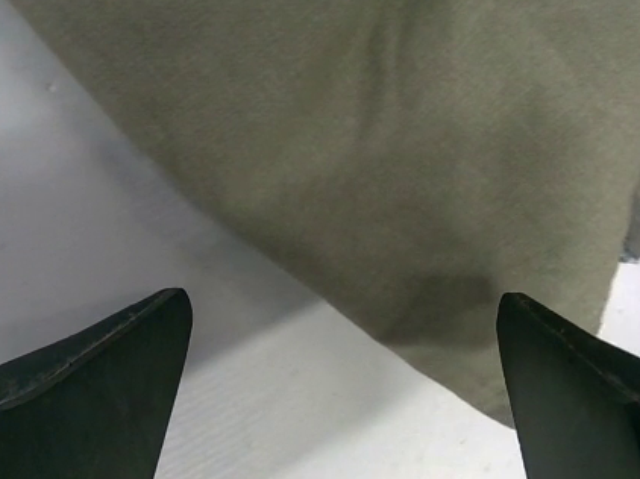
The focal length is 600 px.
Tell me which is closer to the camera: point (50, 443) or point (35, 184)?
point (50, 443)

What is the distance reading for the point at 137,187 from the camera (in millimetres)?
142

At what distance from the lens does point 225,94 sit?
12.0cm

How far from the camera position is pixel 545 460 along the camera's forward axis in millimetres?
110

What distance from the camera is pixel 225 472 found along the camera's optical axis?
0.18m

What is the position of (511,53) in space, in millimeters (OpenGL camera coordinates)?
(40, 39, -121)

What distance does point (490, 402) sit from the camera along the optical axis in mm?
178

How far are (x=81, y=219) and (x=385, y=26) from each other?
0.08 m

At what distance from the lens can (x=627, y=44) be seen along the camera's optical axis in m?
0.12

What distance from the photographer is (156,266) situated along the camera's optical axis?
0.15 metres

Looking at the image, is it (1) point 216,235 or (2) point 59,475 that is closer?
(2) point 59,475

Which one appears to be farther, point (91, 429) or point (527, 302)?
point (527, 302)

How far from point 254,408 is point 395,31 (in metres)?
0.11

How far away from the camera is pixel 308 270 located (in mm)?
146

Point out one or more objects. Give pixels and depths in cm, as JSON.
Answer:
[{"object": "beige cloth", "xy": [417, 90], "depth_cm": 12.8}]

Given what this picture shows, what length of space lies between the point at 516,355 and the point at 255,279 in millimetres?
72

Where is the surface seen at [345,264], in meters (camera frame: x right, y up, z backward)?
(0.006, -0.006, -0.147)
